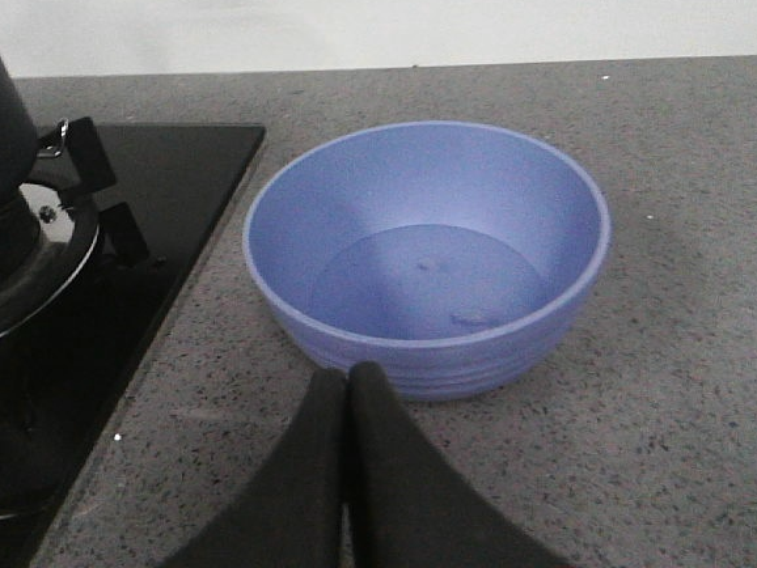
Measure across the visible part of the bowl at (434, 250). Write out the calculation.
True size ≈ 14.4 cm
Edge pixels: (261, 189), (578, 308)
Size in pixels = √((578 − 261)² + (308 − 189)²) = 339 px
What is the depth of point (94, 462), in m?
0.274
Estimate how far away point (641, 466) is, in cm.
24.6
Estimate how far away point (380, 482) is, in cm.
7.7
